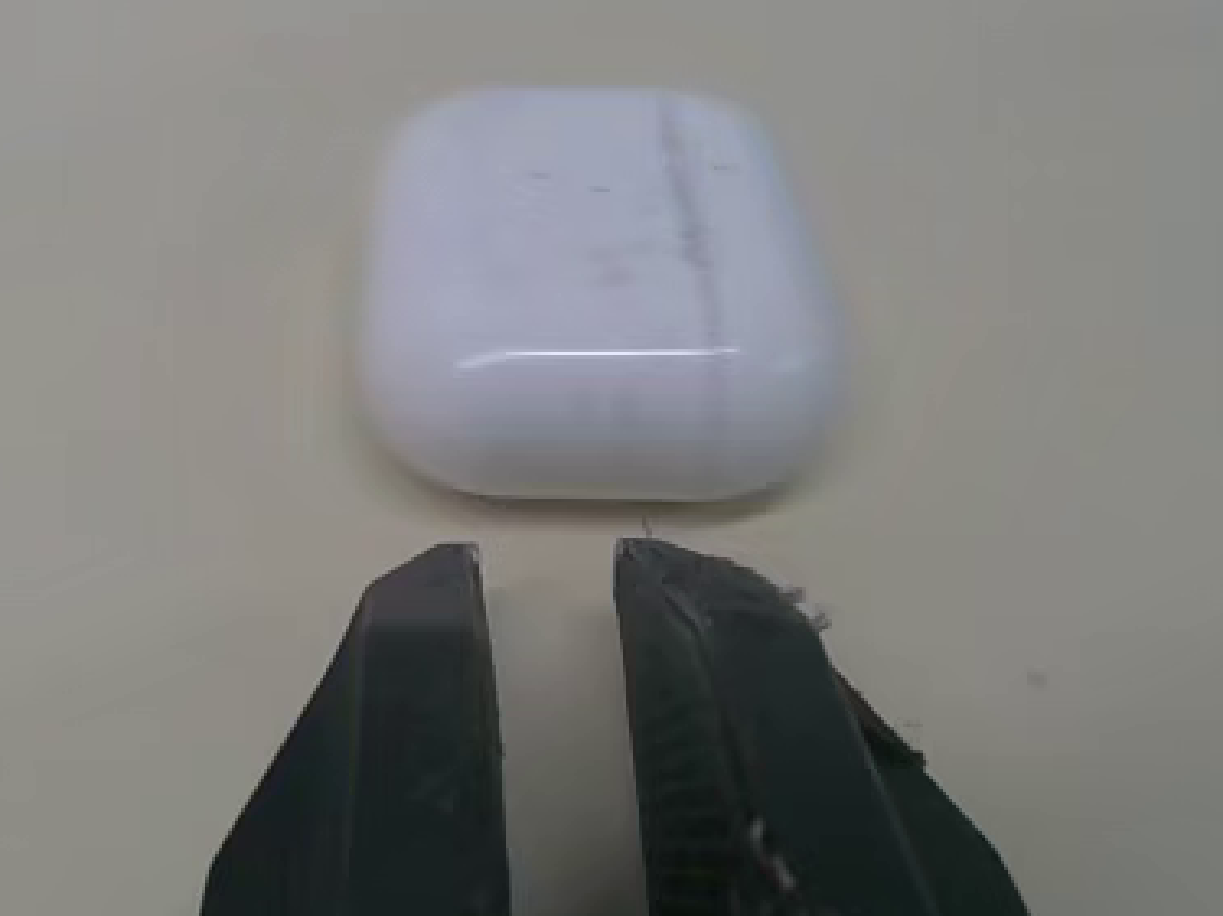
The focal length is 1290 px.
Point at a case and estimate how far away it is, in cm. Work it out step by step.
Position in the image: (601, 288)
Endpoints: (363, 293), (833, 293)
Span in pixels = 833 - 363 = 470 px
Real span ≈ 4.1 cm
Depth = focal length * real span / span in pixels = 1290 * 4.1 / 470 = 11.3 cm
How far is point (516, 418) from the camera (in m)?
0.10
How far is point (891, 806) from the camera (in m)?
0.07
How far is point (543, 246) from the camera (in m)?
0.11
